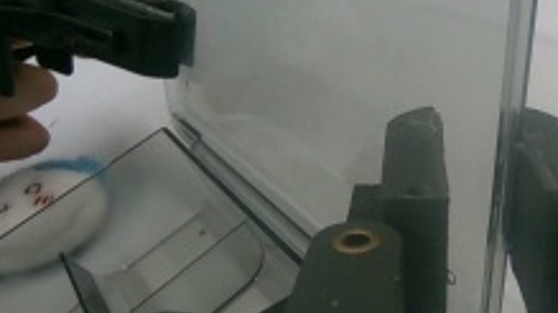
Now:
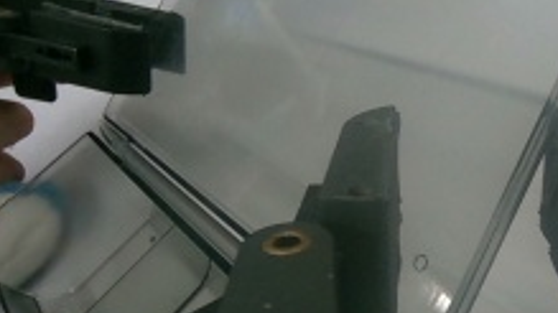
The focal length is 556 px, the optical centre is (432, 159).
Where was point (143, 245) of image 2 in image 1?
[194, 231]
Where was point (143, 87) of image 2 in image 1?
moved
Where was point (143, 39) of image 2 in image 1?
moved
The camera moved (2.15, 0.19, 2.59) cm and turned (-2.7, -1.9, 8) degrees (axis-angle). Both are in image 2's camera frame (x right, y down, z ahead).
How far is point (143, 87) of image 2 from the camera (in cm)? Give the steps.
In image 1: it moved, so can't triangulate
Depth ≈ 19.6 cm
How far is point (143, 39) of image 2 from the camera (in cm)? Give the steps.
In image 1: it moved, so can't triangulate
Depth ≈ 18.9 cm
